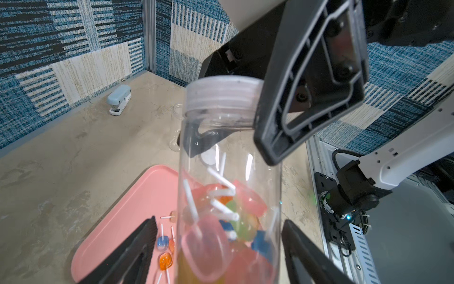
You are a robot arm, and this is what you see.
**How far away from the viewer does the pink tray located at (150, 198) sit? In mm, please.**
333

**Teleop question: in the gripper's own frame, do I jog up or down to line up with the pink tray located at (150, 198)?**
down

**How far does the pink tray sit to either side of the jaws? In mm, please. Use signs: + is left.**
+144

